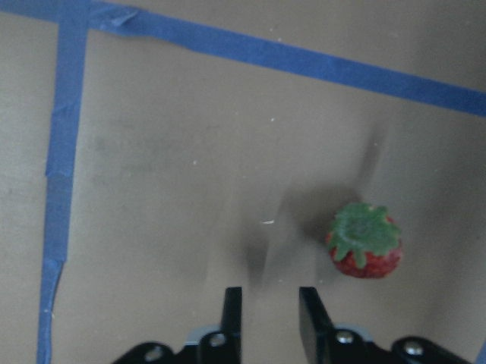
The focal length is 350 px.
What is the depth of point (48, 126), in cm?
13.8
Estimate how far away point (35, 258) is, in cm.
15.5
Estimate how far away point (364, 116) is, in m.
0.153
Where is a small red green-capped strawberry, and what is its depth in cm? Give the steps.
Location: (363, 243)
Edge pixels: (364, 203), (364, 277)
Apparent span = 277 − 203 = 74 px
Physical span ≈ 3.3 cm
Depth = focal length × physical span ÷ apparent span = 350 × 3.3 ÷ 74 = 15.6 cm
